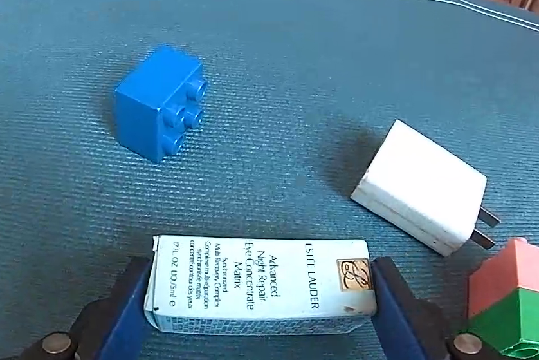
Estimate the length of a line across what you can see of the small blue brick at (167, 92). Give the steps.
Physical span ≈ 4.4 cm
Endpoints: (125, 147), (194, 58)
Span in pixels = sqrt((194 - 125)^2 + (147 - 58)^2) = 113 px
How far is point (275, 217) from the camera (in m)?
0.147
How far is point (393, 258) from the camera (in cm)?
14.0
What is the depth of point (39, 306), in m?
0.110
